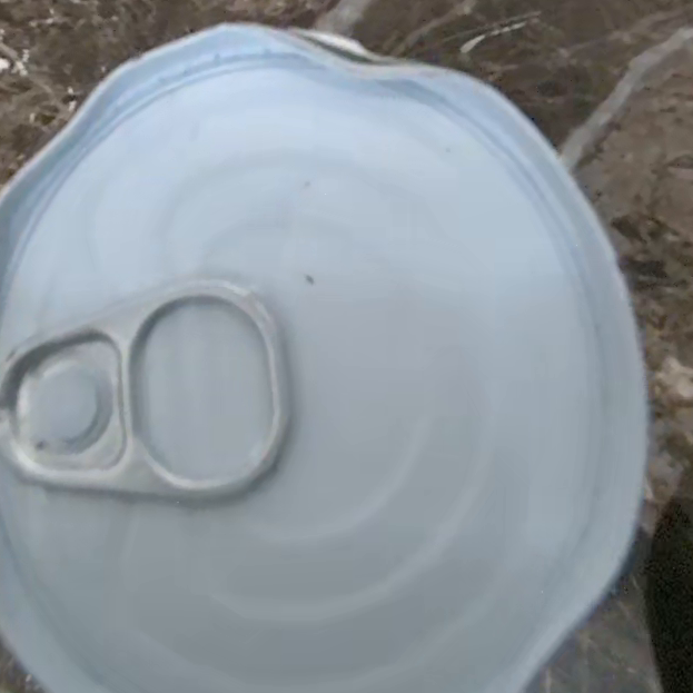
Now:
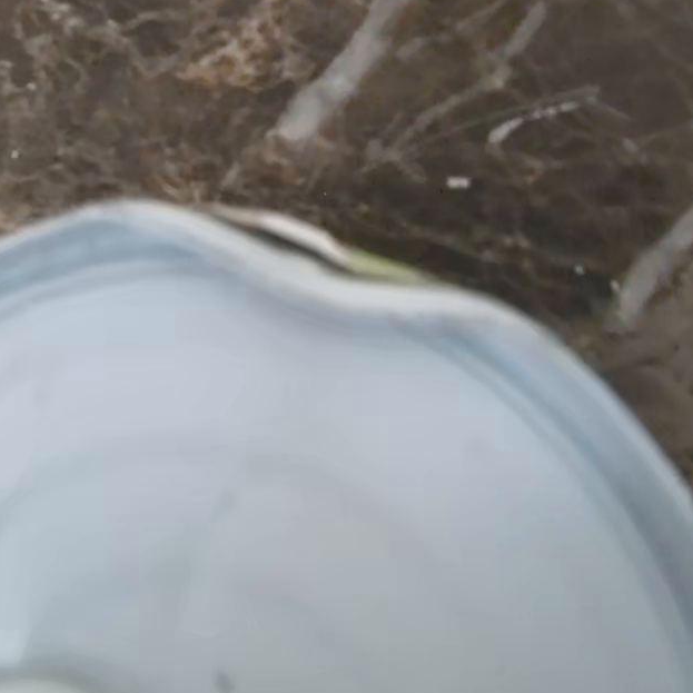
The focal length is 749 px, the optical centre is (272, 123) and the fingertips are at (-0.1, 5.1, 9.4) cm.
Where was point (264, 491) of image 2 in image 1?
[326, 180]
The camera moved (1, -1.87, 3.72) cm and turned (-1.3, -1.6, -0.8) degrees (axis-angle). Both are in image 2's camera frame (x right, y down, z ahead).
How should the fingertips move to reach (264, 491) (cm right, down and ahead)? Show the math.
Match in image 1: (326, 180)
Lens distortion: small
Corrected for the turn = (326, 180) rotated by (1.3, 1.6, 0.8) degrees = (346, 164)
Shift in y = 164 - 491 = -327 px
Pixels from centre = 164 - 123 = 41 px
Depth = (focal length · move down - pixels from centre · move ahead) / shift = (749 · (-1.87) - 41 · 3.72) / (-327) = (-1400.63 - 152.52) / (-327) = -1553.15 / (-327) = 4.7 cm
Right of the camera = (x - centre x) · depth / focal length = (264 - 272) · 4.7 / 749 = -0.1 cm
Down from the camera = (y - centre y) · depth / focal length = (491 - 123) · 4.7 / 749 = 2.3 cm
From the fingertips = (right, down, depth) - fingertips = (-0.1, 2.3, 4.7) - (-0.1, 5.1, 9.4) = (0.0, -2.8, -4.7) cm
If I closed now, would that point be between the fingertips? no
